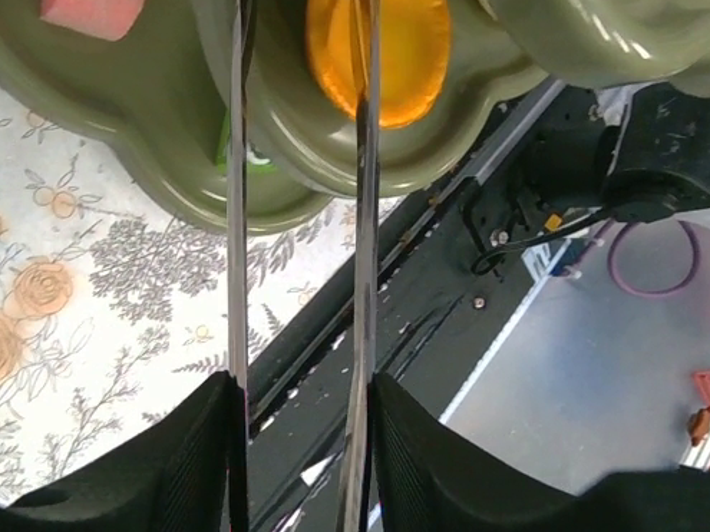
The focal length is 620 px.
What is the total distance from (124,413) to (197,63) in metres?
0.193

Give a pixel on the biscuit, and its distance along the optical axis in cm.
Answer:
[406, 36], 23.0 cm

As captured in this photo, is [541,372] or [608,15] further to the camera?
[541,372]

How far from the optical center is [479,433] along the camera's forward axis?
1.689ft

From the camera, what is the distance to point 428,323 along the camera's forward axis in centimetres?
46.8

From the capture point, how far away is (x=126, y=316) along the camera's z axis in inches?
12.61

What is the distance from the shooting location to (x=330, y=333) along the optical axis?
410 mm

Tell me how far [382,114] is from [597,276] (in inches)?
17.87

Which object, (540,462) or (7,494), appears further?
(540,462)

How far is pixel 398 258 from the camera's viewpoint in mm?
450

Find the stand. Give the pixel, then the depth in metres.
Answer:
(621,7), 0.138 metres

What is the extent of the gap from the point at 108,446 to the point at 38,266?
103 millimetres

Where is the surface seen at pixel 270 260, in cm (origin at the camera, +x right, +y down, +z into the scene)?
(-5.3, -0.3, 37.7)

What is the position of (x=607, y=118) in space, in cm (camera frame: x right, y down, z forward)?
(23.3, -13.6, 59.5)

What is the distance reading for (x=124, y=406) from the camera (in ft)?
1.054

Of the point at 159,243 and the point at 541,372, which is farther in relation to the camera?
the point at 541,372

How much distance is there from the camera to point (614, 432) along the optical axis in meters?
0.660

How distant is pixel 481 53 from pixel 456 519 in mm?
254

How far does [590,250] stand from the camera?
1.985 feet
